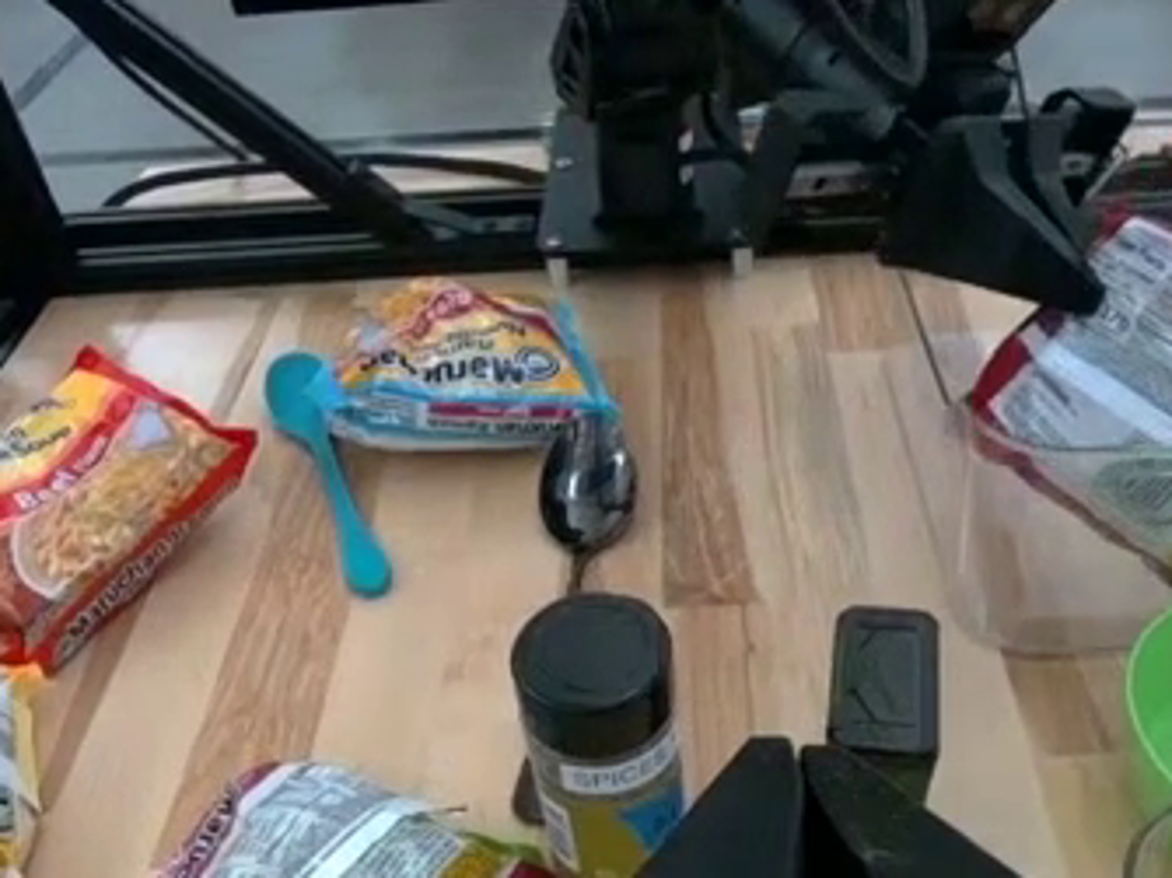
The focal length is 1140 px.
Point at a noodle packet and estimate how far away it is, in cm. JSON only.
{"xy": [36, 533], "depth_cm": 45.4}
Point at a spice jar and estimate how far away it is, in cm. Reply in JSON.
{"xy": [596, 638], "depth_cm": 30.9}
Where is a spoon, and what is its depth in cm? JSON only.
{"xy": [299, 379], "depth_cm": 56.0}
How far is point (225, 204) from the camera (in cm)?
71.6
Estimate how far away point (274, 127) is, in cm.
61.8
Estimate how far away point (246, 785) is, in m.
0.377
